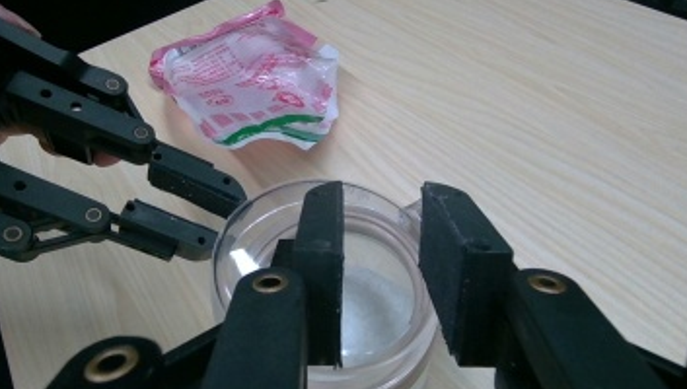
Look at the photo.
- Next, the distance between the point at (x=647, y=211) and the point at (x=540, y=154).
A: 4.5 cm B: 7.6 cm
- B
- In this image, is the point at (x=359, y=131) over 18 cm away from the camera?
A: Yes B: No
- A
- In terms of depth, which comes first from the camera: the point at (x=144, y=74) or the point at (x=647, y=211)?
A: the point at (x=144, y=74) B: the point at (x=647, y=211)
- B
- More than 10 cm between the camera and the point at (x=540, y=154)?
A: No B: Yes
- B
